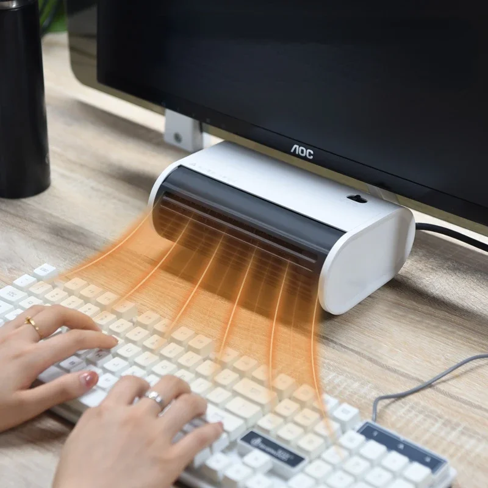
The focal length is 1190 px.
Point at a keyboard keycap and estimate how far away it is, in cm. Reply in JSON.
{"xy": [256, 393], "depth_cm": 78.9}
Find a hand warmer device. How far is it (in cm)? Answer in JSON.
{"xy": [290, 218], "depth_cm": 90.4}
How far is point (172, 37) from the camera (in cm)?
100.7
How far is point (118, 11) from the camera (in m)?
1.038
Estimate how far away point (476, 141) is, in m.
0.859
